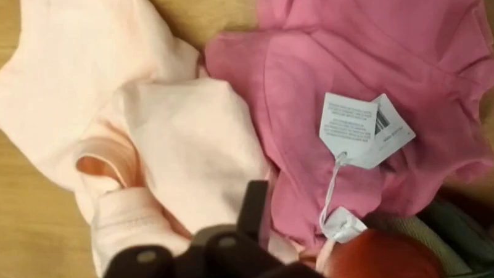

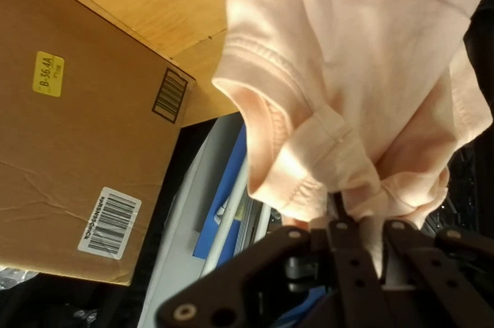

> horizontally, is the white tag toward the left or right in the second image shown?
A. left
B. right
A. left
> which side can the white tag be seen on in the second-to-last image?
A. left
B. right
B. right
